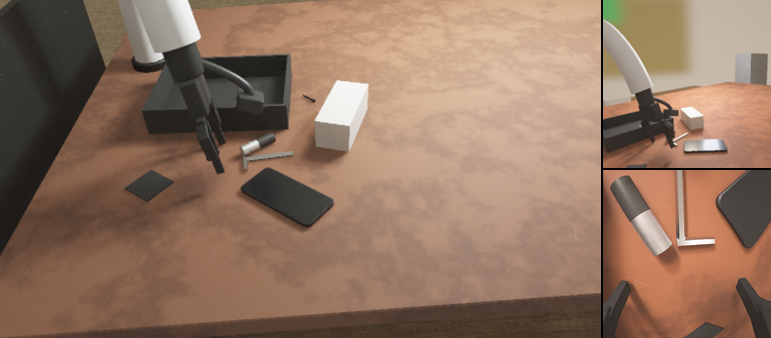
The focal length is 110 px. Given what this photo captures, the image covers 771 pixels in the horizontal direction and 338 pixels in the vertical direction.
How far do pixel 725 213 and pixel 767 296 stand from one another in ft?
0.63

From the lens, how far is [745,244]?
4.08 inches

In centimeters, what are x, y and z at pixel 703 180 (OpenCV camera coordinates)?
(1.6, -6.7, 8.2)

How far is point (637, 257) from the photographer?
0.290 feet

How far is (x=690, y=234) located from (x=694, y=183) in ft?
0.16

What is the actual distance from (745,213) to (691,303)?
11.5 cm

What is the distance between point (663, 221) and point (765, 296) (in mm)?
228

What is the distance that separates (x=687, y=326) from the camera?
0.429 ft

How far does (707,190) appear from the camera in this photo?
3.38 inches

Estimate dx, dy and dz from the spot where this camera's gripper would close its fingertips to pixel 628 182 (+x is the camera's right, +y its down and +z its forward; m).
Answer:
(-0.037, -0.079, -0.037)

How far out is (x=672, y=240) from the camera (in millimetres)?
92

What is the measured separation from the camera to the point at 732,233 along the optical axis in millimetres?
104

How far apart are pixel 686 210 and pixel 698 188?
2.4 cm

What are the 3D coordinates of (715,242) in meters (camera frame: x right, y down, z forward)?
(0.027, -0.011, 0.102)

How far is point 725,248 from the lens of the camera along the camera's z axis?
0.11 metres

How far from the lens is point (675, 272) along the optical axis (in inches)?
4.00

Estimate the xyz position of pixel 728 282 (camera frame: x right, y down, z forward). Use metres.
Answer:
(0.050, 0.034, 0.122)

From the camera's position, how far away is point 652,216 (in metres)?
0.07

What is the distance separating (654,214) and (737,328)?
0.825ft

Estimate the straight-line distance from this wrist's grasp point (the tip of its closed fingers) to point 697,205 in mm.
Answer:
73

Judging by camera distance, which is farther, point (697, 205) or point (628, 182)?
point (697, 205)
